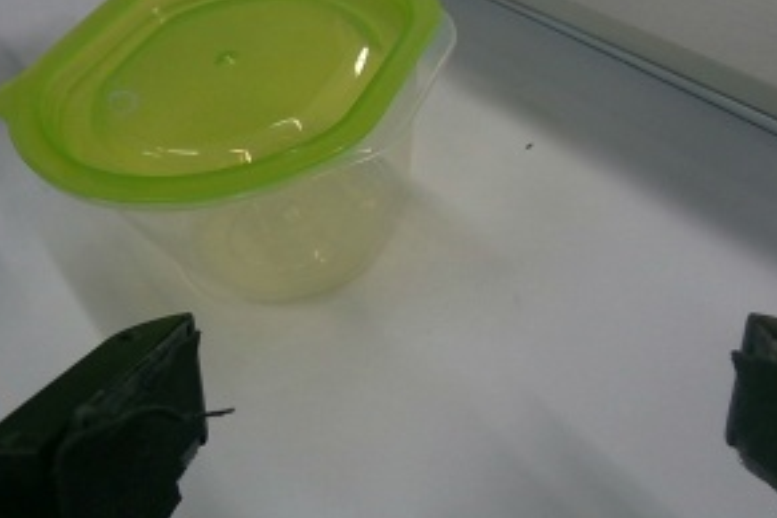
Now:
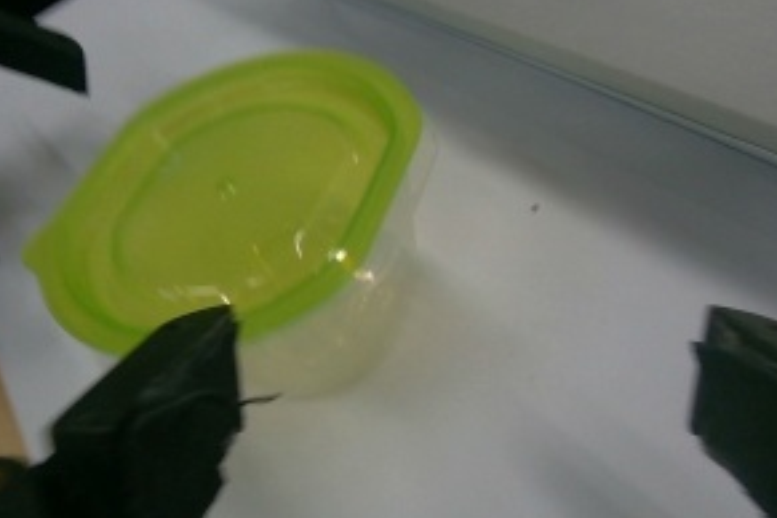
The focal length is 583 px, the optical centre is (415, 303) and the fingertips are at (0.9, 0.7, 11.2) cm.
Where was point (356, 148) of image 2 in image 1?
[368, 43]
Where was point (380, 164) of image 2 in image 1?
[390, 55]
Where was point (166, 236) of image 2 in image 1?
[152, 97]
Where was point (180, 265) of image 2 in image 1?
[164, 128]
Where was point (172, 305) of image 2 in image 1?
[152, 161]
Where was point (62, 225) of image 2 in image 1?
[38, 76]
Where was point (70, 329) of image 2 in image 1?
[34, 173]
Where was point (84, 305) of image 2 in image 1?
[56, 149]
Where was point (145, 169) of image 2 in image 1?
[136, 37]
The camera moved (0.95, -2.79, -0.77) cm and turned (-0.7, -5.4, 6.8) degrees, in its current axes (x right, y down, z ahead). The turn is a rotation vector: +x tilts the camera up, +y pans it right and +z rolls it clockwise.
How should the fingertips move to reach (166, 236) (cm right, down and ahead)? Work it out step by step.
In image 1: (152, 97)
Lens distortion: small
Corrected for the turn = (152, 97) rotated by (0.7, 5.4, -6.8) degrees = (193, 125)
Parallax in y = 125 - 236 = -111 px
Pixels from centre = 125 - 303 = -178 px
Depth = (focal length * move down - pixels from centre * move ahead) / parallax = (583 * (-2.79) - (-178) * (-0.77)) / (-111) = (-1626.57 - 137.06) / (-111) = -1763.63 / (-111) = 15.9 cm
Right of the camera = (x - centre x) * depth / focal length = (166 - 415) * 15.9 / 583 = -6.8 cm
Down from the camera = (y - centre y) * depth / focal length = (236 - 303) * 15.9 / 583 = -1.8 cm
From the fingertips = (right, down, depth) - fingertips = (-6.8, -1.8, 15.9) - (0.9, 0.7, 11.2) = (-7.7, -2.5, 4.7) cm
Would the fingertips close on that exact spot? no
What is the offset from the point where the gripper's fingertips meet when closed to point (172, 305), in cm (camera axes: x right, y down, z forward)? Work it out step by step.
In image 1: (152, 161)
Lens distortion: small
Corrected for the turn = (152, 161) rotated by (0.7, 5.4, -6.8) degrees = (200, 187)
Parallax in y = 187 - 305 = -118 px
Pixels from centre = 187 - 303 = -116 px
Depth = (focal length * move down - pixels from centre * move ahead) / parallax = (583 * (-2.79) - (-116) * (-0.77)) / (-118) = (-1626.57 - 89.32) / (-118) = -1715.89 / (-118) = 14.5 cm
Right of the camera = (x - centre x) * depth / focal length = (172 - 415) * 14.5 / 583 = -6.0 cm
Down from the camera = (y - centre y) * depth / focal length = (305 - 303) * 14.5 / 583 = 0.0 cm
From the fingertips = (right, down, depth) - fingertips = (-6.0, 0.0, 14.5) - (0.9, 0.7, 11.2) = (-6.9, -0.7, 3.3) cm
Would the fingertips close on that exact spot? no
